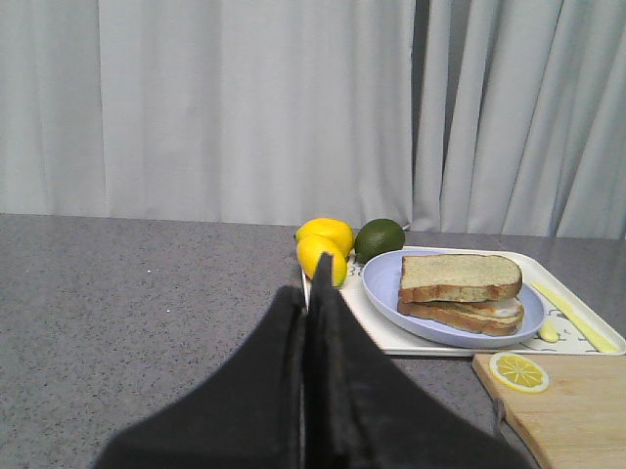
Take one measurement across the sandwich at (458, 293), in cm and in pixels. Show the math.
Real size ≈ 13.4 cm
Edges: (399, 290), (516, 296)
Apparent size = √((516 - 399)² + (296 - 290)²) = 117 px
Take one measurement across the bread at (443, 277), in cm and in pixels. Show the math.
Real size ≈ 13.9 cm
Edges: (401, 278), (521, 277)
Apparent size = √((521 - 401)² + (278 - 277)²) = 120 px
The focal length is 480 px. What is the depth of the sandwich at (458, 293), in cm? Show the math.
Depth = focal length × real size / apparent size = 480 × 13.4 / 117 = 55.0 cm
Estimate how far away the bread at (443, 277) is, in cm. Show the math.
Depth = focal length × real size / apparent size = 480 × 13.9 / 120 = 55.6 cm
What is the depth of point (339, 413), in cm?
7.1
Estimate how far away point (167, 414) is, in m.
0.064
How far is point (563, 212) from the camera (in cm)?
90.8
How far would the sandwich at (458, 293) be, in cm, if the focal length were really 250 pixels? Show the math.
Depth = focal length × real size / apparent size = 250 × 13.4 / 117 = 28.6 cm
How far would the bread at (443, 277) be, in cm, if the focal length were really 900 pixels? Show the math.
Depth = focal length × real size / apparent size = 900 × 13.9 / 120 = 104.2 cm
